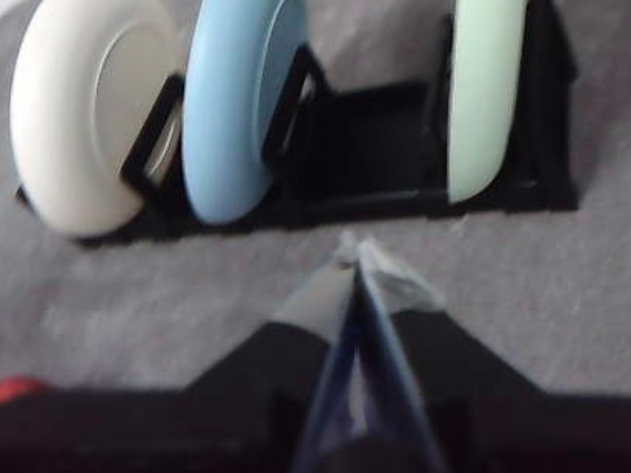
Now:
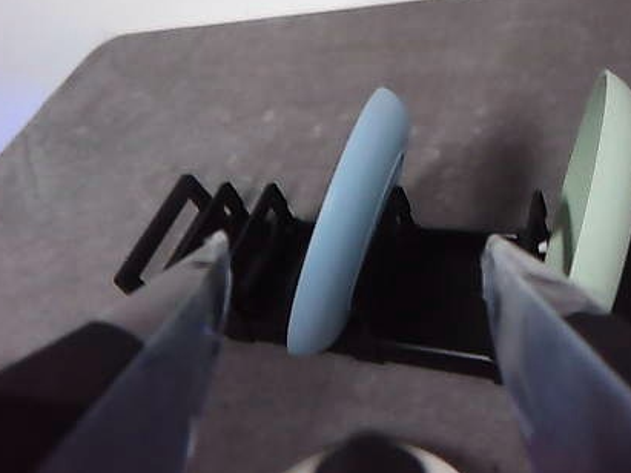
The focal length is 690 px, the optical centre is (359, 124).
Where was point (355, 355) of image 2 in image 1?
[284, 226]
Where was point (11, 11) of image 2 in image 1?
out of view
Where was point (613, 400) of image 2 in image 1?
on the gripper
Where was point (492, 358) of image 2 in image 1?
[420, 192]
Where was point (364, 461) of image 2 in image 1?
hidden
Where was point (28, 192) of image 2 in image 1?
out of view
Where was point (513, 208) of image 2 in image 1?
[435, 60]
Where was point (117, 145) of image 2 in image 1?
hidden
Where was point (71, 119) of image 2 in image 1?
out of view
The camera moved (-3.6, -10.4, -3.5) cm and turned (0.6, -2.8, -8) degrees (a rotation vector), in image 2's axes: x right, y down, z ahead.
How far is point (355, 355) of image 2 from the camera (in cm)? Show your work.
Match in image 1: (284, 226)
Lens distortion: small
Corrected for the turn = (284, 226) rotated by (-0.6, 2.8, 8) degrees = (304, 224)
Disparity in y = 224 - 355 = -131 px
Pixels from centre = 224 - 124 = 100 px
Depth = (focal length · move down - pixels from centre · move ahead) / disparity = (690 · (-10.4) - 100 · (-3.5)) / (-131) = (-7176 - (-350)) / (-131) = -6826 / (-131) = 52.1 cm
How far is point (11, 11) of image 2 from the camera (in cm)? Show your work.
Match in image 1: out of view, so can't triangulate
Depth ≈ 114.5 cm
